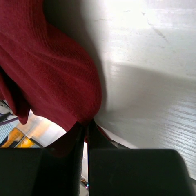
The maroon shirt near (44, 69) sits 0.101 meters from the camera.
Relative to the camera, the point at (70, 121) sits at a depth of 0.148 meters.
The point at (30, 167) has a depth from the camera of 0.030 meters.
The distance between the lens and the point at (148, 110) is 0.085 meters.
